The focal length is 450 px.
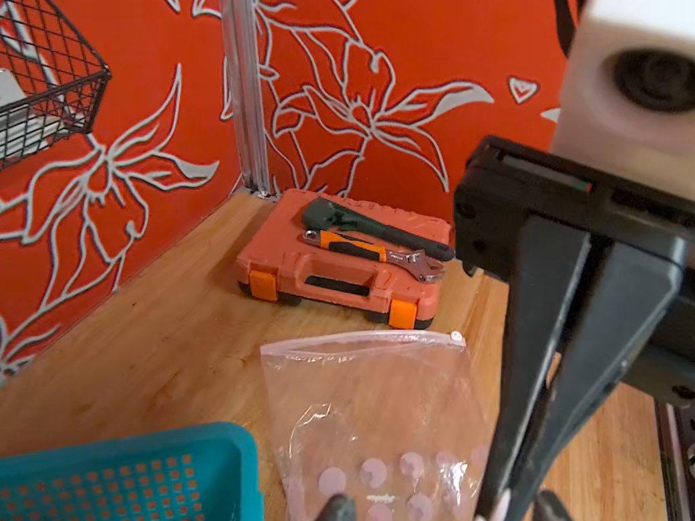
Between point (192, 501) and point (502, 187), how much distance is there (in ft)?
1.272

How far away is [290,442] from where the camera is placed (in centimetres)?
49.7

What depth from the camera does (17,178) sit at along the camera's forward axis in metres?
0.531

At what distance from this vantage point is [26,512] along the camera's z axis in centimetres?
38.7

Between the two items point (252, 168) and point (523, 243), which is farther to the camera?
point (252, 168)

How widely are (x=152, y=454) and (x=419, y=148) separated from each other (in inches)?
21.09

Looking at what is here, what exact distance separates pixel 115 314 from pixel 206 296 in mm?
101

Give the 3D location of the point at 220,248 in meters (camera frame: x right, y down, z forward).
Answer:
(-0.179, -0.018, 0.727)

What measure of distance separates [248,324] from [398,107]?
1.233 feet

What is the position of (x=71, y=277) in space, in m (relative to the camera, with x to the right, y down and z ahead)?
(-0.316, 0.019, 0.617)

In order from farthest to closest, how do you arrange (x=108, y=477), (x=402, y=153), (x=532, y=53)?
1. (x=402, y=153)
2. (x=532, y=53)
3. (x=108, y=477)

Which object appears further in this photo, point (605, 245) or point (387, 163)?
point (387, 163)

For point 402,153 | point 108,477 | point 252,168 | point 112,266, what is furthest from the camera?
point 252,168

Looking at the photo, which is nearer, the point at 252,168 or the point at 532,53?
the point at 532,53

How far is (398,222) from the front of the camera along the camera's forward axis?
68.0 cm

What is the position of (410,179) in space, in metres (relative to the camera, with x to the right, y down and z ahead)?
(0.115, -0.132, 0.767)

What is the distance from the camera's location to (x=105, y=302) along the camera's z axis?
0.639 m

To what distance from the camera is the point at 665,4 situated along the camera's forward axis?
0.065 metres

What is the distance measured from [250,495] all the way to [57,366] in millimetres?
329

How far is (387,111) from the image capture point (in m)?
0.717

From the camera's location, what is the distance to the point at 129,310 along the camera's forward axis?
0.636 metres

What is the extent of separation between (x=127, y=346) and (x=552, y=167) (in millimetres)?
566

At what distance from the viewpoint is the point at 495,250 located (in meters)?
0.157
